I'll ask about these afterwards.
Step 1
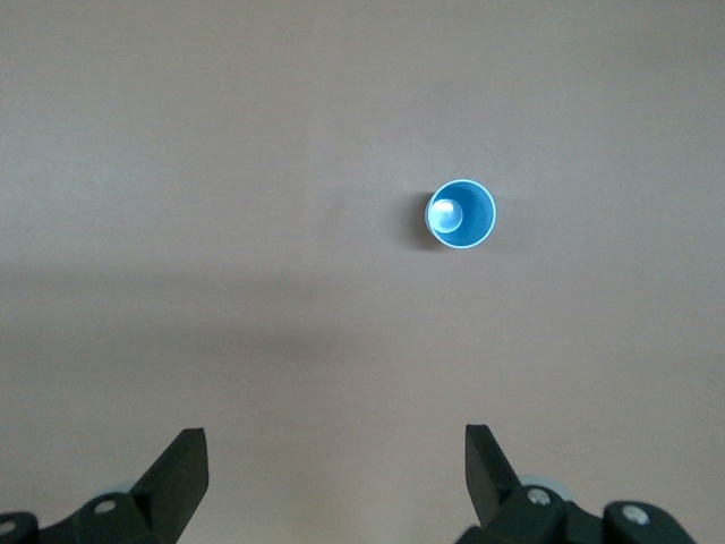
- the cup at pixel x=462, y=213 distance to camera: 60 cm
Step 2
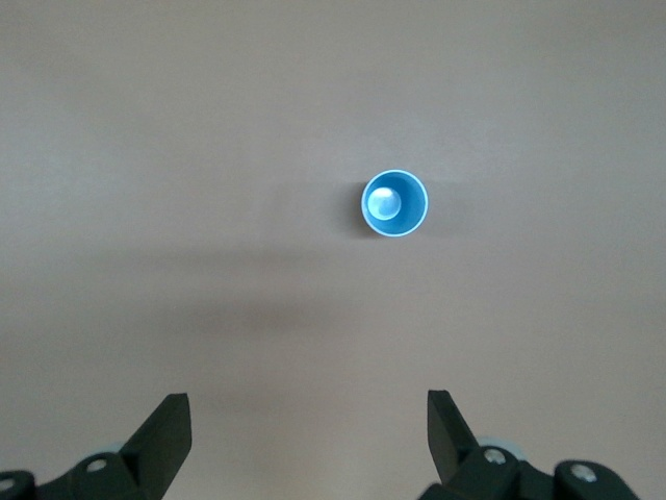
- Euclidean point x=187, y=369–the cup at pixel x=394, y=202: 40 cm
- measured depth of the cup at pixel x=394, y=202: 57 cm
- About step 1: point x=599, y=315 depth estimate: 62 cm
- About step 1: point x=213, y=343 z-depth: 64 cm
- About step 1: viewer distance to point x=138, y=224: 62 cm
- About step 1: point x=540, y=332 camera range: 63 cm
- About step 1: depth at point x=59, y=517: 67 cm
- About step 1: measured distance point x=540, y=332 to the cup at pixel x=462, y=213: 21 cm
